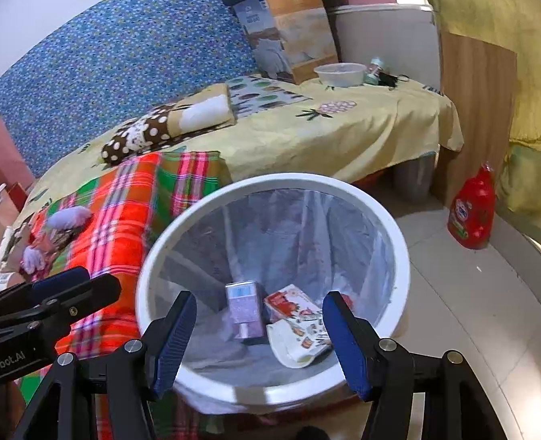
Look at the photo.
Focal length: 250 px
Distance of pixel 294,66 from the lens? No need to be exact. That's 0.98m.
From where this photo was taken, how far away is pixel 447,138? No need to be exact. The camera is 0.65m from pixel 447,138.
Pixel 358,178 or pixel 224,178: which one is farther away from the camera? Pixel 358,178 lies farther out.
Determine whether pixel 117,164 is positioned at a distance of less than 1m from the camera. yes
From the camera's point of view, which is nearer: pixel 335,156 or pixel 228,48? I'd say pixel 335,156.
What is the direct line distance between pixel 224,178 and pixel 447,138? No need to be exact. Around 0.74m, point to point.
